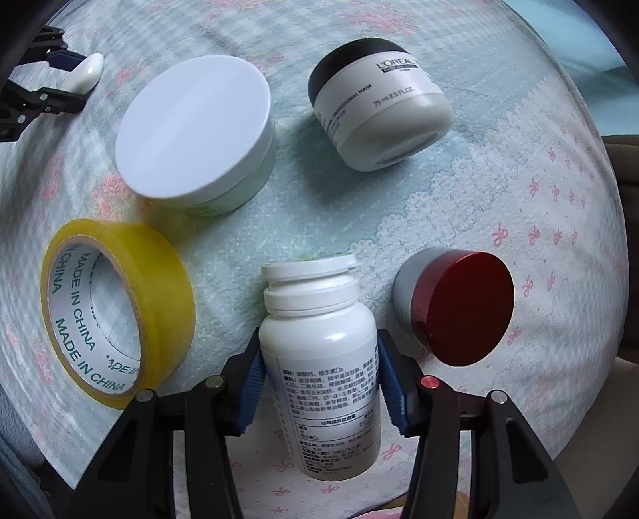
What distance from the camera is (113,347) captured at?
4.26 inches

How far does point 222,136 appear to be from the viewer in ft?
0.23

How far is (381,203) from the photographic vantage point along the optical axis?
0.376 feet

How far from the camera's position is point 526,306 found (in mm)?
130

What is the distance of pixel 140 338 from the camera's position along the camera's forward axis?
74 millimetres

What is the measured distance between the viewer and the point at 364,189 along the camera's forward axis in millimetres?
113

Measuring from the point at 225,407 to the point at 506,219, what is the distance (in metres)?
0.18

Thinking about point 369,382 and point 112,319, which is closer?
point 369,382

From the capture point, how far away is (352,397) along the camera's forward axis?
0.08 meters

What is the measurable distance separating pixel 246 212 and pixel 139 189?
0.171 feet

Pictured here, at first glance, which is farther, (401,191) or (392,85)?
(401,191)

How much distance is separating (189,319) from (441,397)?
112mm

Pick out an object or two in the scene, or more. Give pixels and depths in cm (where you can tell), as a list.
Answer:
- white lid (195, 131): 6.8 cm
- white pill bottle (321, 359): 7.6 cm
- case (86, 71)
- yellow tape roll (115, 311): 10.6 cm
- red-lidded jar (459, 307): 8.8 cm

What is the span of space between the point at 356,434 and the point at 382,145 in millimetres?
113

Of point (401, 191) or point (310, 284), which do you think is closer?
point (310, 284)

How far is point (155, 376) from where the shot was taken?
0.266ft

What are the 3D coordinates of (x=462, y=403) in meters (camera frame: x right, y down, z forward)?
(0.049, 0.045, 0.064)

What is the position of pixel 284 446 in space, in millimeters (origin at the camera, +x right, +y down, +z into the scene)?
(-22, 110, 126)
